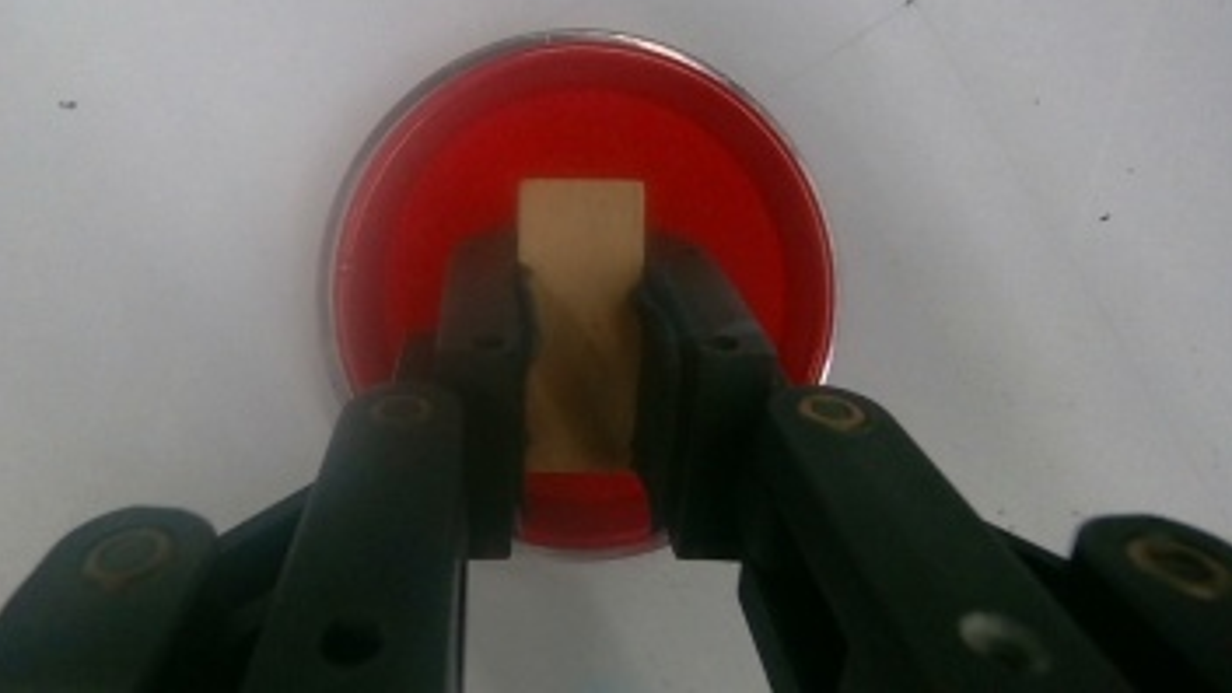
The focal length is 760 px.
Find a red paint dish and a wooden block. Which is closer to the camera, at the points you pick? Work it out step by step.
Red paint dish: pixel (575, 103), depth ~ 11.6 cm
Wooden block: pixel (579, 215), depth ~ 9.2 cm
Depths: 9.2 < 11.6
Closer: wooden block
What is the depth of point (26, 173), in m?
0.120
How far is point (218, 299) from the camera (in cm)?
12.2
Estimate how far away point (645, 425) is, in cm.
8.7
